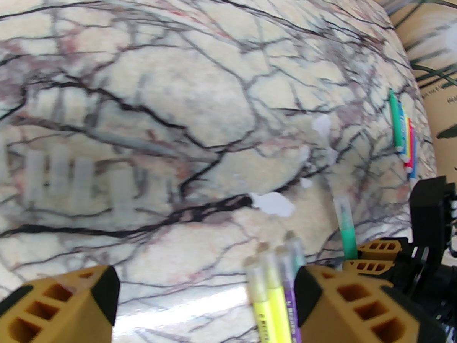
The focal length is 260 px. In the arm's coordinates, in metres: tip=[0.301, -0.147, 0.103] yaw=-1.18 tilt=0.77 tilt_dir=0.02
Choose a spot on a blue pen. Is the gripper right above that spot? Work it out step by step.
Blue pen: pixel (402, 150)
Where the gripper would land: (151, 244)
Error right in the picture ≈ 0.404 m
Error up in the picture ≈ 0.105 m
Picture right, in the arm's axes = (cos(yaw), sin(yaw)) = (cos(-1.18), sin(-1.18)) = (0.381, -0.925)
Picture up, in the arm's axes = (-sin(yaw), cos(yaw)) = (0.925, 0.381)
Move = error right × picture right + error up × picture up = 0.404 × (0.381, -0.925) + 0.105 × (0.925, 0.381) = (0.251, -0.334) m
Target = tip + move = (0.301, -0.147) + (0.251, -0.334) = (0.552, -0.481) m
Length of the move = √(0.251² + (-0.334)²) = 0.418 m
Lined up (within 0.02 m)? 0.418 ≥ 0.02, so no
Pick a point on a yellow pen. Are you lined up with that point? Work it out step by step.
Yellow pen: pixel (256, 278)
Where the gripper would land: (151, 244)
Error right in the picture ≈ 0.086 m
Error up in the picture ≈ -0.035 m
Picture right, in the arm's axes = (cos(yaw), sin(yaw)) = (cos(-1.18), sin(-1.18)) = (0.381, -0.925)
Picture up, in the arm's axes = (-sin(yaw), cos(yaw)) = (0.925, 0.381)
Move = error right × picture right + error up × picture up = 0.086 × (0.381, -0.925) + (-0.035) × (0.925, 0.381) = (0.000, -0.093) m
Target = tip + move = (0.301, -0.147) + (0.000, -0.093) = (0.301, -0.240) m
Length of the move = √(0.000² + (-0.093)²) = 0.093 m
Lined up (within 0.02 m)? 0.093 ≥ 0.02, so no
